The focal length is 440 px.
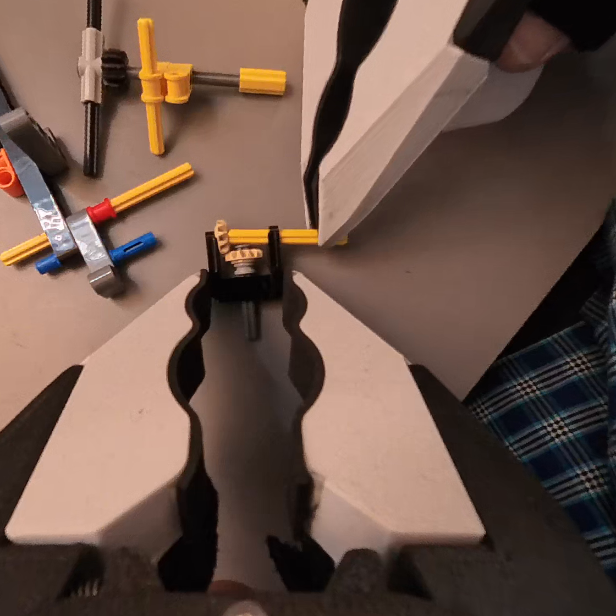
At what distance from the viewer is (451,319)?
16.3cm

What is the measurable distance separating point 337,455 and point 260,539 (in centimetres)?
8.9

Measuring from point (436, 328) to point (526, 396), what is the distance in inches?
2.54

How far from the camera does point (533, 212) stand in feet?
0.564

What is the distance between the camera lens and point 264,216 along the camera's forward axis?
15.8cm

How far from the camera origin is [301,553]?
0.472 feet

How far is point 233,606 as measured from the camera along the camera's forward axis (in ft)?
0.163

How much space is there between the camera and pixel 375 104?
0.366ft

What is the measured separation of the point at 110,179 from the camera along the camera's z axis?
152 mm

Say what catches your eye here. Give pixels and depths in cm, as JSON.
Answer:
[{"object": "black gear", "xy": [114, 69], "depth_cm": 14.6}, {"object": "yellow axle", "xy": [286, 235], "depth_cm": 15.1}]

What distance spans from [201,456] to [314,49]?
115 millimetres

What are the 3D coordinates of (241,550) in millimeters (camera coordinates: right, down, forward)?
(-23, 81, 142)

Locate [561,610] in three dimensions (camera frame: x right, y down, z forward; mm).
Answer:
(30, 37, 58)

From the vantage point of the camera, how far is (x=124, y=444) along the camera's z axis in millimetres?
72

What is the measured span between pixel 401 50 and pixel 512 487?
0.092 meters
